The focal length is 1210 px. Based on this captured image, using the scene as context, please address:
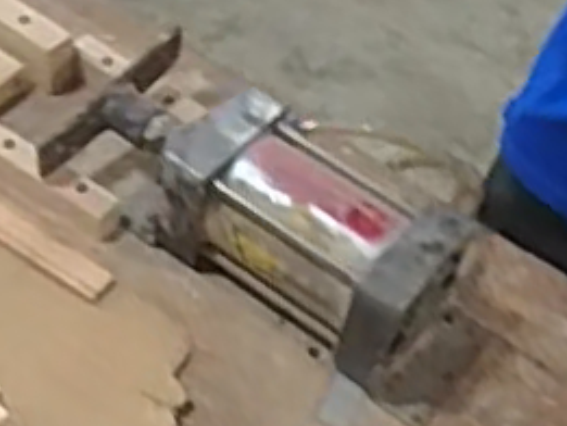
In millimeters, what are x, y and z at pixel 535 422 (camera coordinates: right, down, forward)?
(162, 136, 818)

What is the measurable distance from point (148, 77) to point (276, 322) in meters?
0.206

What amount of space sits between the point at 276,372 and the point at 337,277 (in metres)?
0.085

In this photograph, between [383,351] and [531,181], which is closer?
[383,351]

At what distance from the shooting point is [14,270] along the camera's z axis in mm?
826

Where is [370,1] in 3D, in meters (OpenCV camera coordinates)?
(0.162, -0.399, 2.306)

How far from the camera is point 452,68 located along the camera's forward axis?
6.943 ft

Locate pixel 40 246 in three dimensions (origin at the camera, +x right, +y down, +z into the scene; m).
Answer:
(-0.170, 0.024, 0.839)

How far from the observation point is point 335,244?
77.3 centimetres

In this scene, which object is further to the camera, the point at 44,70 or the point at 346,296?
the point at 44,70

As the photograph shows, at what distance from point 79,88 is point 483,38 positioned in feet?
4.512

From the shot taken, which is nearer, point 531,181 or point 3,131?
point 3,131

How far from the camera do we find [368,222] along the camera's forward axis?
30.54 inches

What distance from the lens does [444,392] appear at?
2.693ft

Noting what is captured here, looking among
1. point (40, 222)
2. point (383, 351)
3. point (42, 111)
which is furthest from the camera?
point (42, 111)

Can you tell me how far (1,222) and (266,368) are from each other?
21.4cm

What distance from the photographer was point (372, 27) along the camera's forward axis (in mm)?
2247

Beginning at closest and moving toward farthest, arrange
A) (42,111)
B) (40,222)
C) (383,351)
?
(383,351), (40,222), (42,111)

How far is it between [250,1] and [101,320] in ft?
5.048

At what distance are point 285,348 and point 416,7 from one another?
1555mm

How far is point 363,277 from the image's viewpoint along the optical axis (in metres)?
0.752

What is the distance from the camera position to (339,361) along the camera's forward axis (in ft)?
2.600

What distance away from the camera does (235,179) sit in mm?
788
